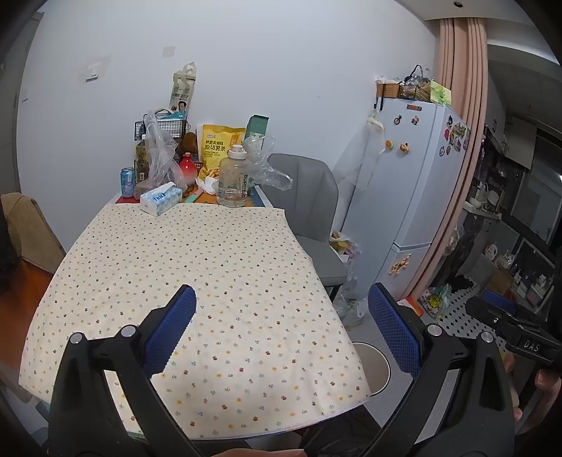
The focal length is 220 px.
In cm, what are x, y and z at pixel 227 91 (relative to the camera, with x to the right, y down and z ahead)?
(-28.5, -72.1, 97.9)

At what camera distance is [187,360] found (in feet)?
0.90

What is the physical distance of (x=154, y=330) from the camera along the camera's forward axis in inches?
2.72

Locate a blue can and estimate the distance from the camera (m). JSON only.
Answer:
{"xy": [127, 182], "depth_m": 0.679}

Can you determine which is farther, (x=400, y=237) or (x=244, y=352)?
(x=400, y=237)

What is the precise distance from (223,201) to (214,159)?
0.27 meters

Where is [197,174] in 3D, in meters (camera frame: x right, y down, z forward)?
(-0.388, -0.235, 0.933)

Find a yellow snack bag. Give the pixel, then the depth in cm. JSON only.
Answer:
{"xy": [220, 148], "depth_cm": 91.5}

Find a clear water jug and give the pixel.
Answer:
(233, 179)

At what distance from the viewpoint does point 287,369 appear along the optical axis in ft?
0.98

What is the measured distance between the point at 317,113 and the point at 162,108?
894 millimetres

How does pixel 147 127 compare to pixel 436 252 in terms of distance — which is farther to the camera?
pixel 436 252

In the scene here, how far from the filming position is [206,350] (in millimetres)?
303

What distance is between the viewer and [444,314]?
1.42 metres

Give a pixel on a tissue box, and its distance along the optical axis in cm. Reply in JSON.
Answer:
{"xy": [161, 198], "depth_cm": 63.4}

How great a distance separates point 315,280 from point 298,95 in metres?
1.06

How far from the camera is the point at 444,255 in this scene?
1324 mm

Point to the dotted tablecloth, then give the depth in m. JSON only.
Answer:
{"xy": [197, 267], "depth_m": 0.479}

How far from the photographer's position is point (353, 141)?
1.31 m

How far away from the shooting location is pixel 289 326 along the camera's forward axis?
38.4 centimetres

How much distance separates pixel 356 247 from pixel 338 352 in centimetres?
121.0

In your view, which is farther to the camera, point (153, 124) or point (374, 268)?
point (374, 268)
